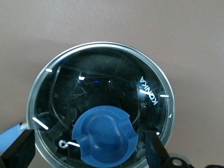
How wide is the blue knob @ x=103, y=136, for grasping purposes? roughly 2.1 inches
